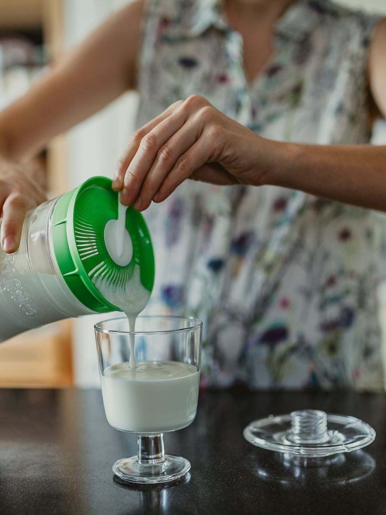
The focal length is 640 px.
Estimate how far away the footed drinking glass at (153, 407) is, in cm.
70.0
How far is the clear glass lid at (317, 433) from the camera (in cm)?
75.3
